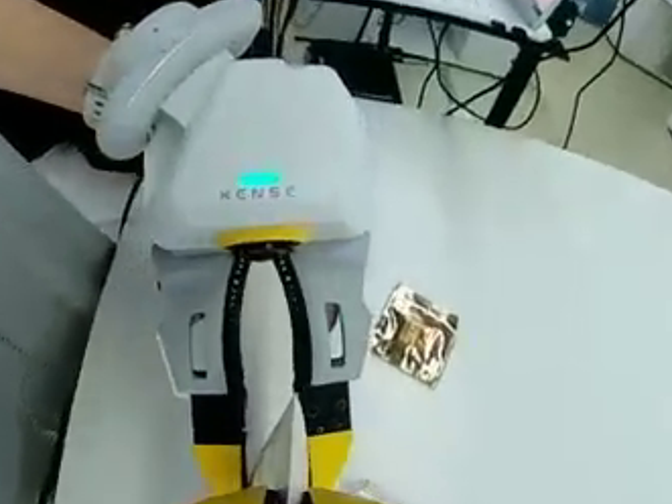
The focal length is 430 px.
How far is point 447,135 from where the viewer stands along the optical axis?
1.500 ft

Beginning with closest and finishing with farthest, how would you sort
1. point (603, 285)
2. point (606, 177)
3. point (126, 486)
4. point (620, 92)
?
1. point (126, 486)
2. point (603, 285)
3. point (606, 177)
4. point (620, 92)

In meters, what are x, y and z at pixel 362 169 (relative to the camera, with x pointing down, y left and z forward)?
(-0.022, -0.007, 0.114)

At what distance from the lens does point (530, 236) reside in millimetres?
400

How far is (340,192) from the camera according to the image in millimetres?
108

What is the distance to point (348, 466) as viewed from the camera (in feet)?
0.87

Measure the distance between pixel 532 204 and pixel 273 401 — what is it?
33.2cm

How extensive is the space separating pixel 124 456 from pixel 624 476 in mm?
417

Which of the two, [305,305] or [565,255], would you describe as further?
[565,255]

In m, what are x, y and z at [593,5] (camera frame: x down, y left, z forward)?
(-2.058, -2.136, 2.594)

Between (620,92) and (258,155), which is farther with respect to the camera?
(620,92)

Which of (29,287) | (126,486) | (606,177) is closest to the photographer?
(126,486)

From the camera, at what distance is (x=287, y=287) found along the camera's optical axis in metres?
0.17

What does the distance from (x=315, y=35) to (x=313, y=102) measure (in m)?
1.82

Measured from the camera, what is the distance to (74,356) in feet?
1.04

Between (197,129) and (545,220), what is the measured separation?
15.91 inches

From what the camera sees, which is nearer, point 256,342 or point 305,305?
point 305,305

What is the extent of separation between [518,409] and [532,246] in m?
0.16

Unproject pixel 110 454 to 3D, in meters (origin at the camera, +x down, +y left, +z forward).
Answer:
(0.136, 0.153, 0.240)

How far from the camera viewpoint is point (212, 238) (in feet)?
0.37

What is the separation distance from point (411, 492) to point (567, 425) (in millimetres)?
152

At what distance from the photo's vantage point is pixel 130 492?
228 millimetres

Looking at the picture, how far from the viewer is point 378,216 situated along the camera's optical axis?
379mm
